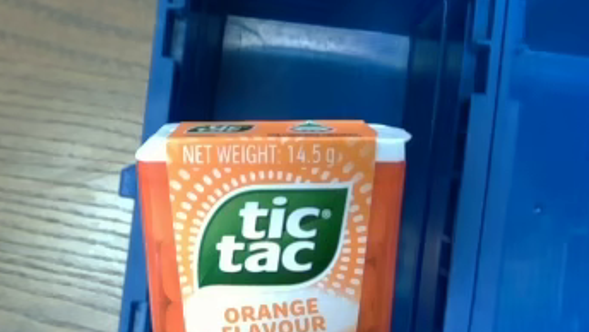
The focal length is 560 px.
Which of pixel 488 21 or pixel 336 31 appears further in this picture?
pixel 336 31

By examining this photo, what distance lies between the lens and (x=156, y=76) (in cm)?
15.8

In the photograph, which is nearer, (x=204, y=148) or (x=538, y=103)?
(x=204, y=148)

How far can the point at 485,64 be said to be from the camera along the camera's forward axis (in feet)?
0.530

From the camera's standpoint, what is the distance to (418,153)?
0.210m

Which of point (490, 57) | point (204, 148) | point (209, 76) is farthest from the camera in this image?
point (209, 76)

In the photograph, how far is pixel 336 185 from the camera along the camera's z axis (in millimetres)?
77

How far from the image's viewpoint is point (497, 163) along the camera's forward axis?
0.522 ft

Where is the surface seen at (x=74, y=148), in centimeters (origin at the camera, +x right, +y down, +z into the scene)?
(-9.7, -0.8, 23.8)

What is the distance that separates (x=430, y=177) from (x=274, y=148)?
0.414 feet

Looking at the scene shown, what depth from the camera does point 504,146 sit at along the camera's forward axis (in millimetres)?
159

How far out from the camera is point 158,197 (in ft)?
0.253

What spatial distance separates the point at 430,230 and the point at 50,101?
0.555 ft

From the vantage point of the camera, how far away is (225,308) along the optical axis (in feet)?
0.263

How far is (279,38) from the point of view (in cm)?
23.9

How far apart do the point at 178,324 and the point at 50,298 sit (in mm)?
182

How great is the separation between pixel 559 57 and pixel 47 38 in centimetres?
22.2

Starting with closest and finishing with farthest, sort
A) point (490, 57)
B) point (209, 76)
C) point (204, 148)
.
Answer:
point (204, 148) < point (490, 57) < point (209, 76)

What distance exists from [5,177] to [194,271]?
195mm

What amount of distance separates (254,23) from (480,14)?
0.344ft

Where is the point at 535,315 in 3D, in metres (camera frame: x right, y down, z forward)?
(0.100, 0.063, 0.238)

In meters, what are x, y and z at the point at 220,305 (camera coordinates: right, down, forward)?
(-0.011, 0.020, 0.080)

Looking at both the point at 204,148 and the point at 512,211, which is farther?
the point at 512,211
